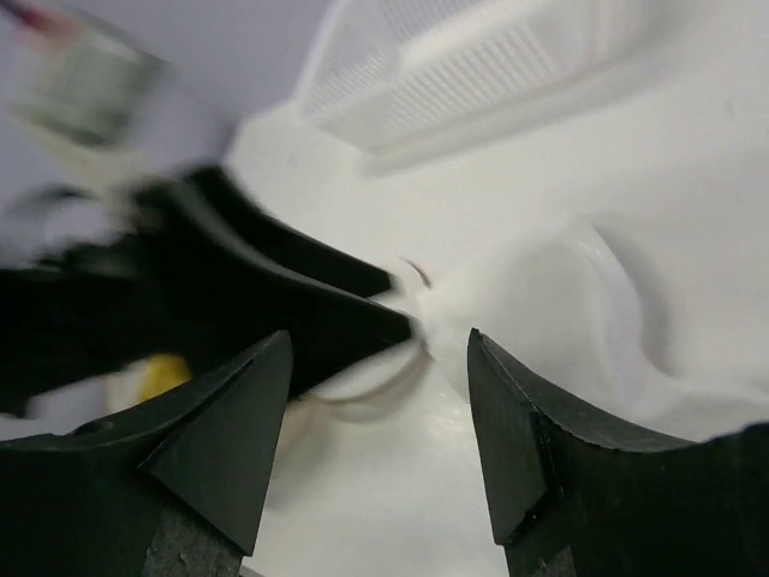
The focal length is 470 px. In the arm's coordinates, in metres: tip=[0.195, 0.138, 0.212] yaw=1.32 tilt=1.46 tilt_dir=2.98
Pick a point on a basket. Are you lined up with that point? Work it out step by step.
Basket: pixel (495, 59)
Going straight down, the gripper lands at: (594, 461)
Gap right in the picture ≈ 0.005 m (as if seen from straight overhead; perspective puts the point's pixel left of the landing spot)
Gap up in the picture ≈ 0.330 m
Picture right, in the arm's axes = (cos(yaw), sin(yaw)) = (cos(1.32), sin(1.32)) = (0.248, 0.969)
Picture up, in the arm's axes = (-sin(yaw), cos(yaw)) = (-0.969, 0.248)
Move = gap right · picture right + gap up · picture up = 0.005 · (0.248, 0.969) + 0.330 · (-0.969, 0.248) = (-0.319, 0.087) m
Goal = tip + move = (0.195, 0.138) + (-0.319, 0.087) = (-0.124, 0.225) m
Distance to move = √((-0.319)² + 0.087²) = 0.331 m
Lined up (within 0.02 m)? 0.331 ≥ 0.02, so no
